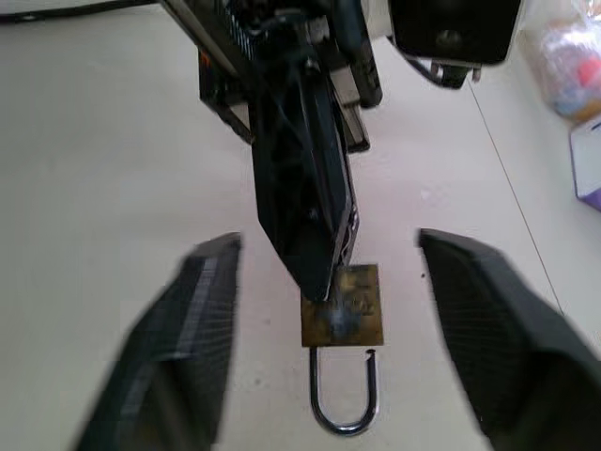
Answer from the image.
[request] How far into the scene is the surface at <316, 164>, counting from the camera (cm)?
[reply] The estimated depth of the surface at <316, 164> from the camera is 10.8 cm.
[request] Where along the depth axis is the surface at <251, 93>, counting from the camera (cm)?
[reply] The surface at <251, 93> sits 11.5 cm from the camera.
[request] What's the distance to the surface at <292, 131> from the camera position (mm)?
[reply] Relative to the camera, the surface at <292, 131> sits at a depth of 110 mm.
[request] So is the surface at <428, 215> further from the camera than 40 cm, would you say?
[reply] nope
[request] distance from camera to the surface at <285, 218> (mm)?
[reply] The estimated depth of the surface at <285, 218> from the camera is 109 mm.
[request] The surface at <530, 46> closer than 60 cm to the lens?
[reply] yep
